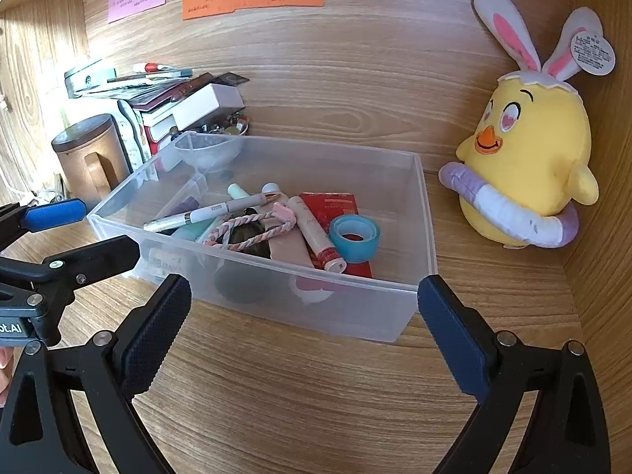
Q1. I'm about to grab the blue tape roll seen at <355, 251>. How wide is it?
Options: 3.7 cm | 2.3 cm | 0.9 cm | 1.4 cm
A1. 3.7 cm

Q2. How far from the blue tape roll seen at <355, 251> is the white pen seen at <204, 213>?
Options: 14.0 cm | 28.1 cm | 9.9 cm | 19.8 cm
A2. 14.0 cm

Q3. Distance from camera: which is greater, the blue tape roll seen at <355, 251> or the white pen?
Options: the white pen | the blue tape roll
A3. the white pen

